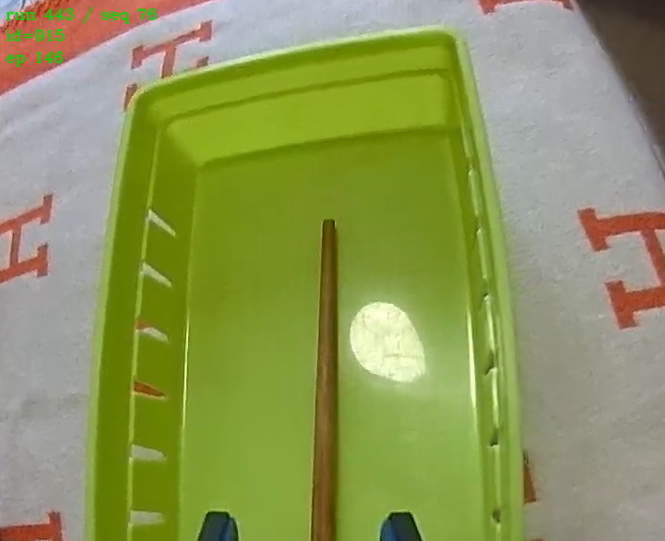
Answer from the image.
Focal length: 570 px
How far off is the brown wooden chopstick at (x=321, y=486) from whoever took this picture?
16.7 centimeters

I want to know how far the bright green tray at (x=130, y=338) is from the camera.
16.9 centimeters

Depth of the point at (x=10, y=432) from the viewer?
20.8 centimeters

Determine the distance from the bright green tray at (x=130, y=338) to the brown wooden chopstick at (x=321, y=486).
7.6 centimeters

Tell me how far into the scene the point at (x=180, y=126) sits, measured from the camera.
20.8 centimeters

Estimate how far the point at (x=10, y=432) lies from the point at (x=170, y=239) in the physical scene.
11.2 centimeters

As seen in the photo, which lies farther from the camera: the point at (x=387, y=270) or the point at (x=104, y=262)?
the point at (x=387, y=270)

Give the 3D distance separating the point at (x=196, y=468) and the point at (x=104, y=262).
7.6 centimeters

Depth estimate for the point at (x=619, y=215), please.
18.3 centimeters

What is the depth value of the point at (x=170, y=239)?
20.1 centimeters

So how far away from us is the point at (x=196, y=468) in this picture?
18.0 centimeters

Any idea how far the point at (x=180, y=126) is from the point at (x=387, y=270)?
9.6 centimeters

